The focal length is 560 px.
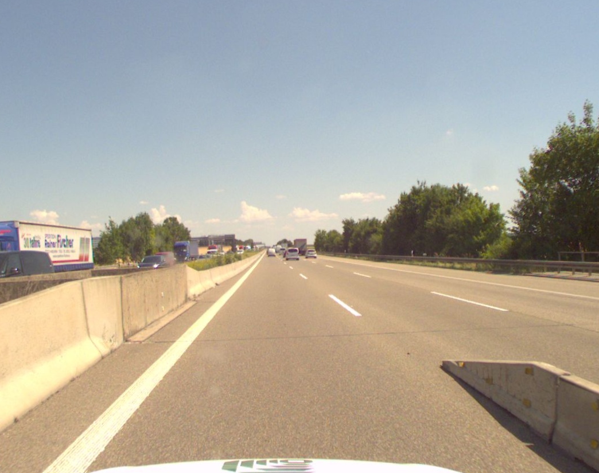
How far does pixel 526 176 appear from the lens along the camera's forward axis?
3935 centimetres

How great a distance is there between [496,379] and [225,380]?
2.98 m

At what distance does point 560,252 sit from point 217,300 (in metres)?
20.2

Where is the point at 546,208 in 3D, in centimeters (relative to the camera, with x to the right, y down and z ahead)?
(1576, -171, 3735)

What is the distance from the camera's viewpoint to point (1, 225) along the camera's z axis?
31178 mm

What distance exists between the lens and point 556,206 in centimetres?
3496

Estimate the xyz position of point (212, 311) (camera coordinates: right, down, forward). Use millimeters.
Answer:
(-2325, 1941, 14294)

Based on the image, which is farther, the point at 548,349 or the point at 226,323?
the point at 226,323

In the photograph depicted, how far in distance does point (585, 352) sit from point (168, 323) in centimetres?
786

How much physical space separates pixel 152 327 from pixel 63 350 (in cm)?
447

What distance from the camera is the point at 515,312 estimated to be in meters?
13.4

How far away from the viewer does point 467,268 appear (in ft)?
128

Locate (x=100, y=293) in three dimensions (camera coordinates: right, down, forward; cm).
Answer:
(-311, 87, 838)

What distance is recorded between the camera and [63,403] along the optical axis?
5.55m

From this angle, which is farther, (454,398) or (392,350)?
(392,350)

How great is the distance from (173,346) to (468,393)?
4940mm

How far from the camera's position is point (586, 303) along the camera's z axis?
15564mm

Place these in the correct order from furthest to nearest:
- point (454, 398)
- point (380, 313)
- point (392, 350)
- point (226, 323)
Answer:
point (380, 313)
point (226, 323)
point (392, 350)
point (454, 398)

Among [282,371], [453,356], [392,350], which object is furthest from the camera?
[392,350]

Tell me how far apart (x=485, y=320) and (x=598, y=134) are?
2382 cm

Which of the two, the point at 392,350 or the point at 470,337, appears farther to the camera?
the point at 470,337

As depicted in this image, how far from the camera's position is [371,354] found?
8183 mm

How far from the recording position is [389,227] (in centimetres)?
7630
